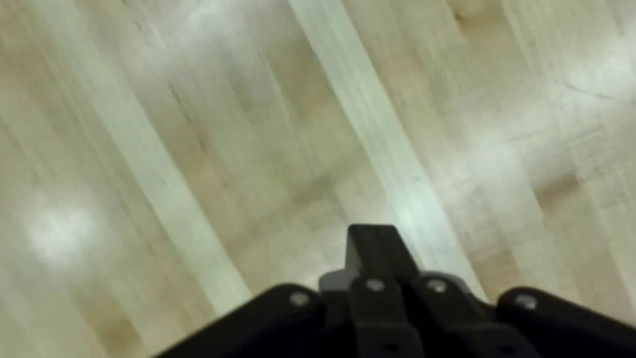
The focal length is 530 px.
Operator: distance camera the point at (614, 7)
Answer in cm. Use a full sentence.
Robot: The point at (614, 7) is at a depth of 32.0 cm.
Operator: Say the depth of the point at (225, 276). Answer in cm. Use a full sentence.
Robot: In camera coordinates, the point at (225, 276) has a depth of 33.7 cm.
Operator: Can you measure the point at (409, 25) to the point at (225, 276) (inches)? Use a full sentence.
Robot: The segment joining the point at (409, 25) and the point at (225, 276) has a length of 7.5 in.
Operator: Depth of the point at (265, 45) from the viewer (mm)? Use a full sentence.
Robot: The point at (265, 45) is at a depth of 314 mm.
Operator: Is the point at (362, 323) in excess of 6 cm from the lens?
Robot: yes
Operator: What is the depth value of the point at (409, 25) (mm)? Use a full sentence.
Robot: The point at (409, 25) sits 316 mm from the camera.
